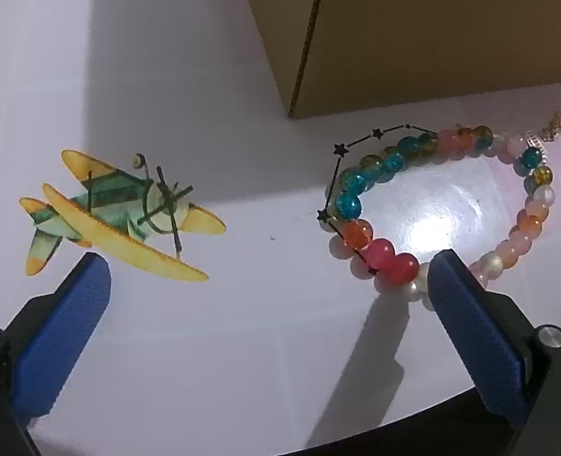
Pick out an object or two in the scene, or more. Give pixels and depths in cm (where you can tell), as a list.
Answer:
- pink table [138, 46]: 14.5 cm
- multicolour bead bracelet [443, 208]

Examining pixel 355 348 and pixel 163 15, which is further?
pixel 163 15

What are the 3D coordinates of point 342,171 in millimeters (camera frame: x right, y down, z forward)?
(22, -19, 137)

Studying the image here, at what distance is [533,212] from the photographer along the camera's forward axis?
0.138 m

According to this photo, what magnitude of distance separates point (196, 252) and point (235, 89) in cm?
6.5

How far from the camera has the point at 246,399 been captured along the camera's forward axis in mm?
110

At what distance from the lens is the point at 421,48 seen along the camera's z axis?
0.117 metres

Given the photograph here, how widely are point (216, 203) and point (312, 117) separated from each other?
4.9cm

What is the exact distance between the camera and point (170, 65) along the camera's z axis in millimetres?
143

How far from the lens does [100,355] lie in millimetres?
107

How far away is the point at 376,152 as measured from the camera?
14.3 cm

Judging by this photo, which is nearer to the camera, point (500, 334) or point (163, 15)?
point (500, 334)

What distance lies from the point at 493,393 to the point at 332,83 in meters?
0.105

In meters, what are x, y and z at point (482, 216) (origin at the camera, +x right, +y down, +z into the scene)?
(0.078, -0.002, 0.140)

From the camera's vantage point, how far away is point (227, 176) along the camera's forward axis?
132 mm

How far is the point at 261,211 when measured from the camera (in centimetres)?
13.0

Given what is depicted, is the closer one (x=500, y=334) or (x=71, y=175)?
(x=500, y=334)
